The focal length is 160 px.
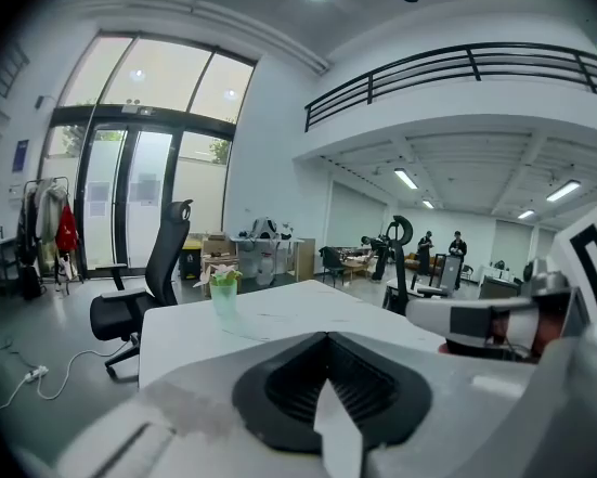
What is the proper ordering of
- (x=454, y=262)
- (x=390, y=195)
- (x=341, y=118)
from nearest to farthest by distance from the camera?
(x=341, y=118) < (x=454, y=262) < (x=390, y=195)

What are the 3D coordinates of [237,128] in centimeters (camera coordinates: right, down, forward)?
(-112.9, -198.1, 261.9)

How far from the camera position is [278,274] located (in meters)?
3.089

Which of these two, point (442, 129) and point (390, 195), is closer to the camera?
point (442, 129)

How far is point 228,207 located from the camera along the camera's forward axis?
2.717 metres

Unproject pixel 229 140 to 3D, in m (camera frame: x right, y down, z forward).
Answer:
(-1.303, -1.804, 2.715)

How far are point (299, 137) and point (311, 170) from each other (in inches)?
29.99

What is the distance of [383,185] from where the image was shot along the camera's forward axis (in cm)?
446.1

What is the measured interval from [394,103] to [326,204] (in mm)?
2548

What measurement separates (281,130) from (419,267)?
526.4 cm

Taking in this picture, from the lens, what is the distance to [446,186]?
3046 mm

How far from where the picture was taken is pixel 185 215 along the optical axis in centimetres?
111.0

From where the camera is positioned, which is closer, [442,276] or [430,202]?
[442,276]

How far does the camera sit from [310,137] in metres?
2.720

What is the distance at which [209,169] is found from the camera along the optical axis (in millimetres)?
2682

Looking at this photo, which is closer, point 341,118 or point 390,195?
point 341,118

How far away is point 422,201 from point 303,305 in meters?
5.497

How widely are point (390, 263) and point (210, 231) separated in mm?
5050

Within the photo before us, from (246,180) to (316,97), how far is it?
8.296ft

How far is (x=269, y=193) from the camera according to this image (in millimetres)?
3050

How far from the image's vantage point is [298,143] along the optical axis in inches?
118.00

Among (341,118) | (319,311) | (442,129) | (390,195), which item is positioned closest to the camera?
(319,311)

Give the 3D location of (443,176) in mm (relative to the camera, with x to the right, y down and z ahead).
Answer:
(3085, -1438, 2622)
